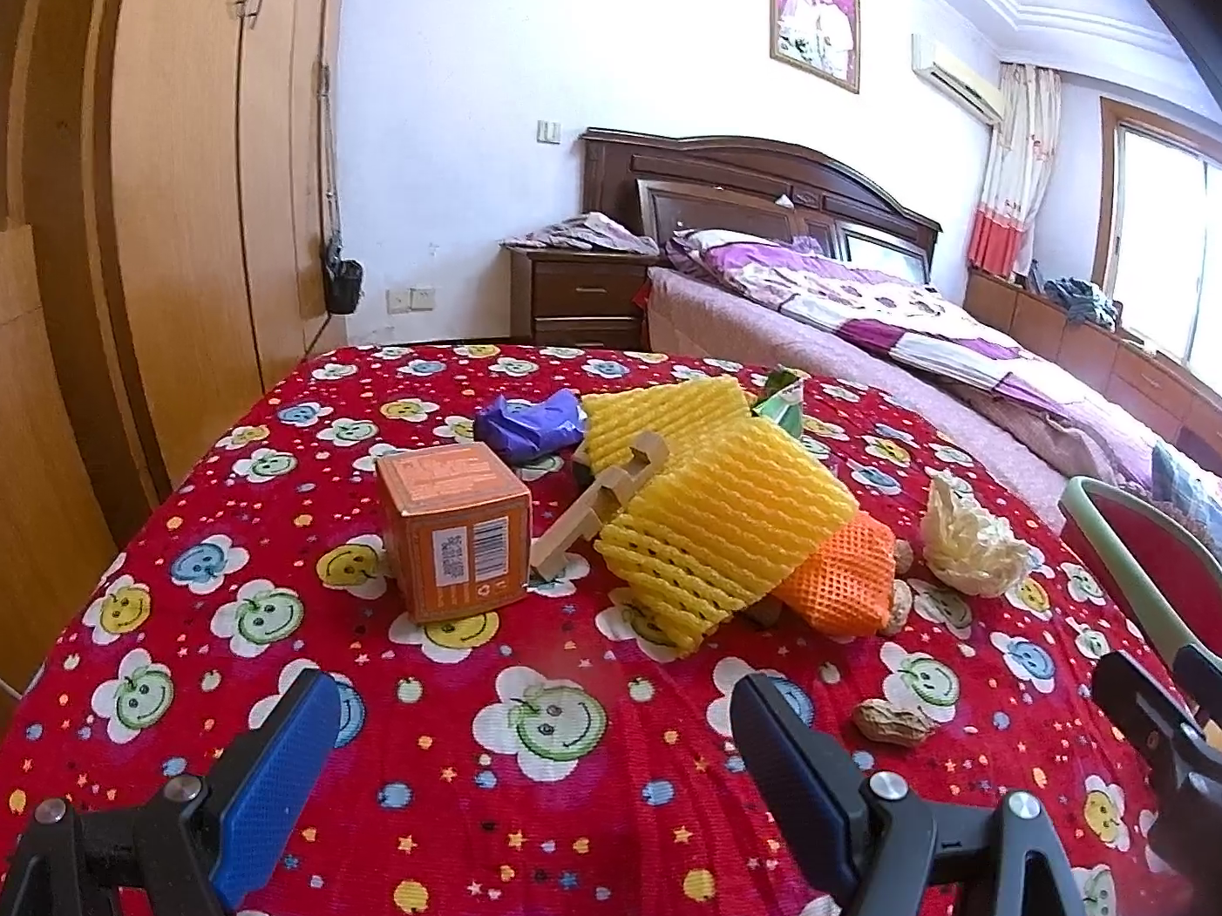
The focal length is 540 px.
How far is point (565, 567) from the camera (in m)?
0.213
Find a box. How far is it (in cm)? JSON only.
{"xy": [454, 509], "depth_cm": 16.3}
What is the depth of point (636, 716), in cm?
15.4
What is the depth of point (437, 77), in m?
1.353
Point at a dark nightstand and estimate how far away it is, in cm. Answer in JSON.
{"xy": [566, 296], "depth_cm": 162.8}
